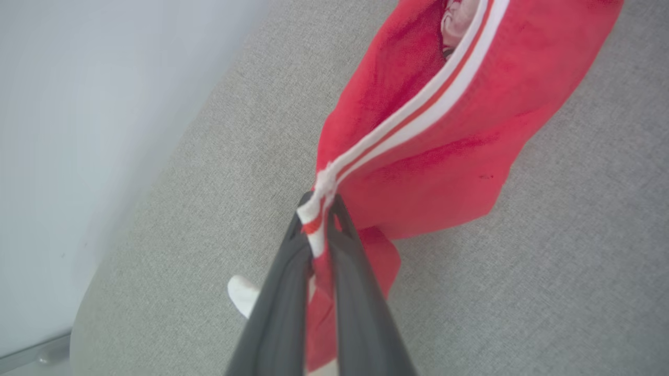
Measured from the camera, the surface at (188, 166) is 26.8 cm away.
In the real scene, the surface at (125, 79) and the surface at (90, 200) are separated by 22.0 cm, point to point.
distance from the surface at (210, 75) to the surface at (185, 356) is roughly 40.0 cm
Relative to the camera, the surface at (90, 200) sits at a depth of 40.6 cm.
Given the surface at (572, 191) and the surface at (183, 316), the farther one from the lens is the surface at (183, 316).
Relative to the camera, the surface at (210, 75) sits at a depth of 42.8 cm.
